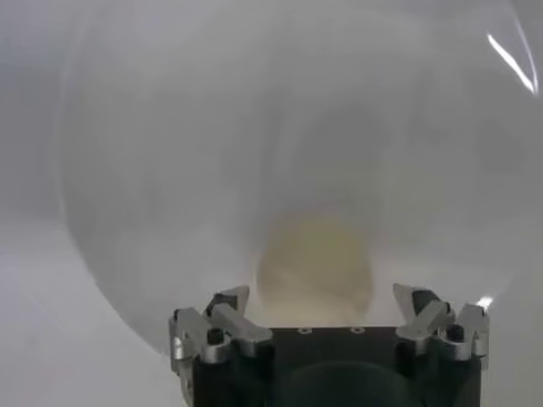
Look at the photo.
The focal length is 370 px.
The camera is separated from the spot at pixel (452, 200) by 0.251m.
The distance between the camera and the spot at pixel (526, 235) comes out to 0.259m.
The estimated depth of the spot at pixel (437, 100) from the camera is 0.243m.
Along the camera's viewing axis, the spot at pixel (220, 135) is 0.232m out.
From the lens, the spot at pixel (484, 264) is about 0.255m away.
